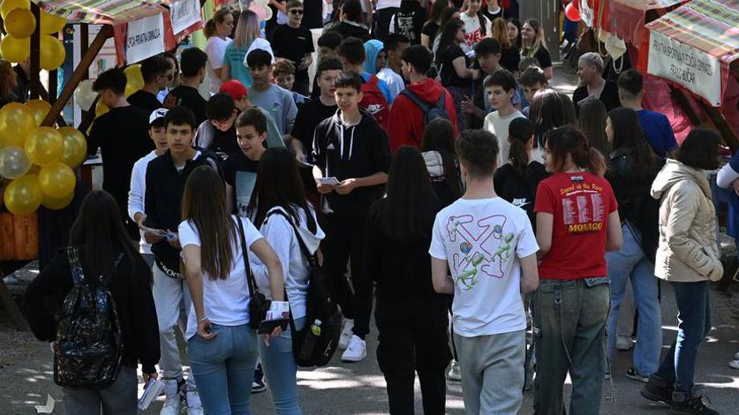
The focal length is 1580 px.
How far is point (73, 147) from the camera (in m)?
10.922
